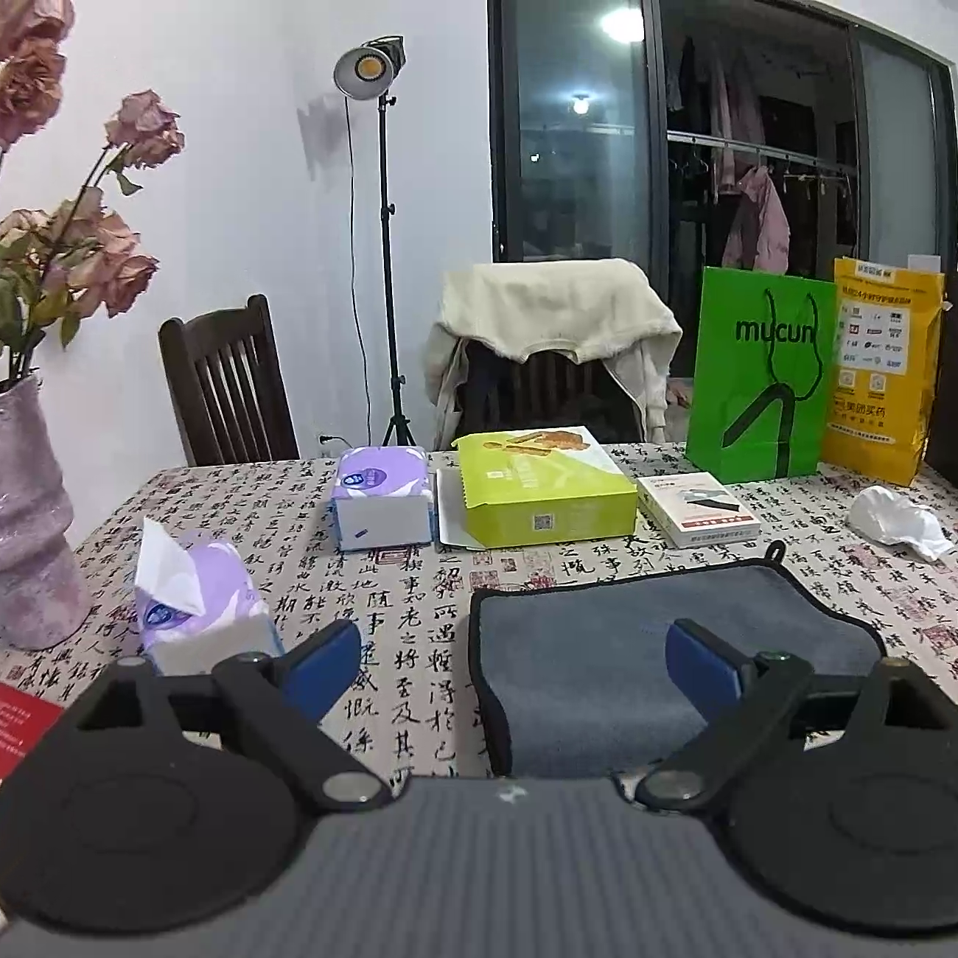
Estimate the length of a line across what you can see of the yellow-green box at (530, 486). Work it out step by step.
Physical size: about 16.7 cm
Opposite edges: (464, 493), (627, 477)
Size in the image = sqrt((627 - 464)^2 + (493 - 477)^2) = 164 px
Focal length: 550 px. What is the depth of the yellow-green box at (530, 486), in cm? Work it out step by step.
Distance = focal length * physical size / size in the image = 550 * 16.7 / 164 = 56.0 cm
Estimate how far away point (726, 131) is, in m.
2.557
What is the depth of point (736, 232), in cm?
274.9
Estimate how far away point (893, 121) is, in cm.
168.6
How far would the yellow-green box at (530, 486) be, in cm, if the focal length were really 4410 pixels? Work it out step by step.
Distance = focal length * physical size / size in the image = 4410 * 16.7 / 164 = 449.1 cm
